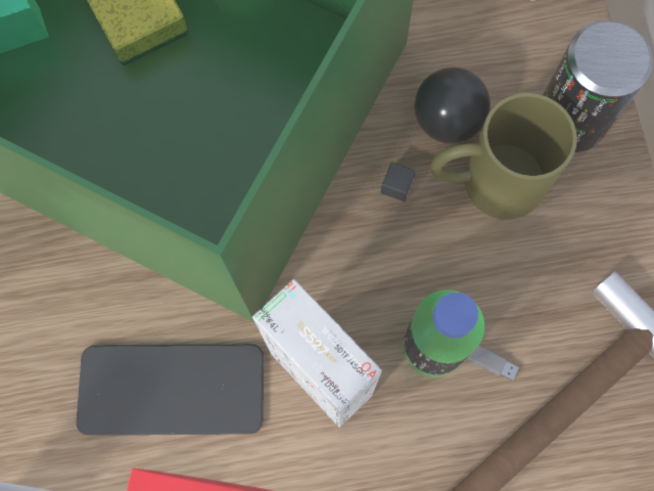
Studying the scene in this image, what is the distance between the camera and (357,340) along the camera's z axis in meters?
0.710

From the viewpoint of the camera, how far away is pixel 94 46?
78.6 centimetres

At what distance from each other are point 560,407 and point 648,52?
11.33 inches

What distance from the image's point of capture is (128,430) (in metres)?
0.683

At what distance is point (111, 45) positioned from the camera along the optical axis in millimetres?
753

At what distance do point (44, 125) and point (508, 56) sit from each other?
435mm

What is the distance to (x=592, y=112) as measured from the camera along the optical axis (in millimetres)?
670

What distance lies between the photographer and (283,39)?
0.786 meters

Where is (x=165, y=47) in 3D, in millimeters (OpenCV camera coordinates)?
(-152, -186, 785)

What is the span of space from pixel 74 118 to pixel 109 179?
71mm

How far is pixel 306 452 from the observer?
2.247ft

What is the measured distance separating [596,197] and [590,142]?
0.164 ft

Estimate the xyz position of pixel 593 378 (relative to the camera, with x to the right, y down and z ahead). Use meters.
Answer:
(0.216, 0.108, 0.673)

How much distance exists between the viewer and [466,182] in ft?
2.422

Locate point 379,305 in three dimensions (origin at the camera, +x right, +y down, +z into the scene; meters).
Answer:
(0.045, 0.052, 0.718)

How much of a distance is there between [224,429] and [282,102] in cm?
29.7

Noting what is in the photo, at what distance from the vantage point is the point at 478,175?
2.269 feet
